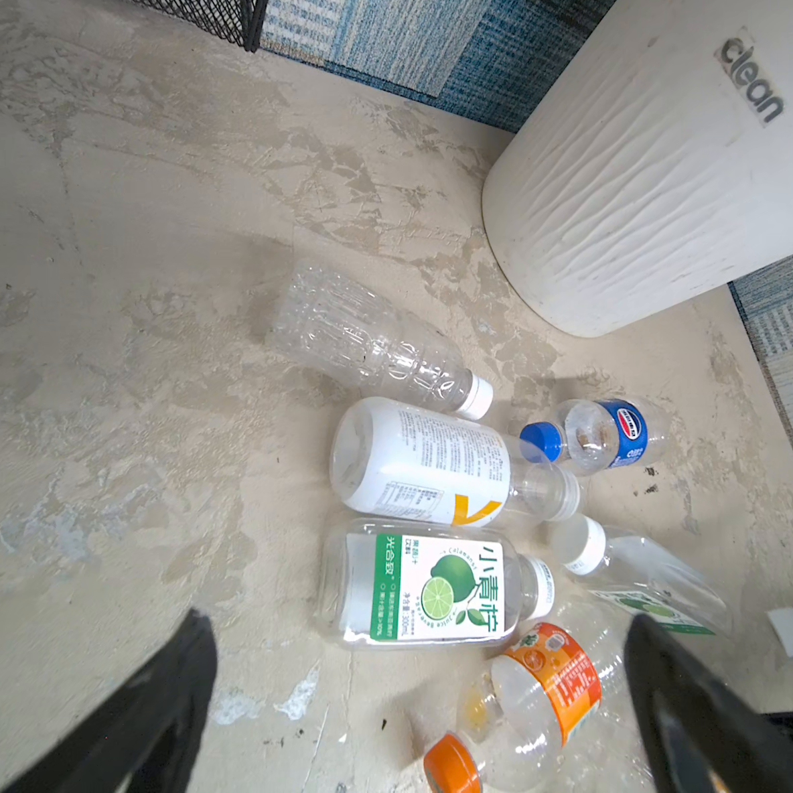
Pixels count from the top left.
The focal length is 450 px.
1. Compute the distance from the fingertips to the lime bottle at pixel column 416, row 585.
That's about 17.9 centimeters.
